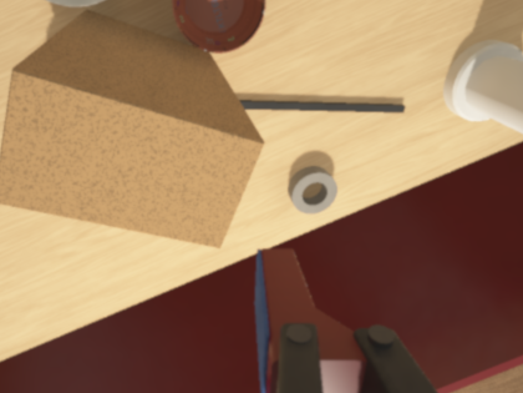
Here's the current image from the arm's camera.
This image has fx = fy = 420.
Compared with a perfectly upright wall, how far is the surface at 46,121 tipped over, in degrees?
90 degrees.
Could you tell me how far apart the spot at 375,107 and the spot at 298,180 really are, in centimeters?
12.0 cm.
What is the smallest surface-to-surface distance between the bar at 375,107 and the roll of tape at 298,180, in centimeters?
7.1 cm.
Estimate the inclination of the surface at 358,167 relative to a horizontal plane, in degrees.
0 degrees.
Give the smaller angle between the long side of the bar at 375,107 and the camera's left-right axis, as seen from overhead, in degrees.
6 degrees.
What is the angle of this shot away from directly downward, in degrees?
33 degrees.
